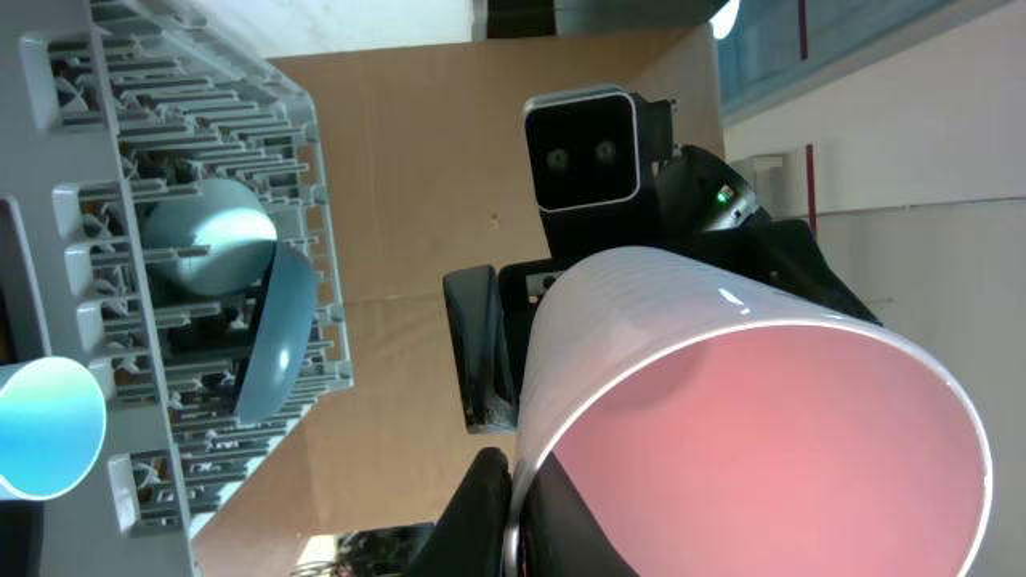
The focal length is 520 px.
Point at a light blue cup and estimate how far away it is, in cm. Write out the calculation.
Location: (52, 395)
Endpoints: (52, 358), (52, 497)
Size in pixels = 497 - 358 = 139 px
Physical size: about 7.6 cm
Depth = focal length * physical size / size in pixels = 520 * 7.6 / 139 = 28.4 cm
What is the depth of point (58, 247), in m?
0.34
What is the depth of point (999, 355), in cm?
193.7
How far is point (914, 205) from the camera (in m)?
2.12
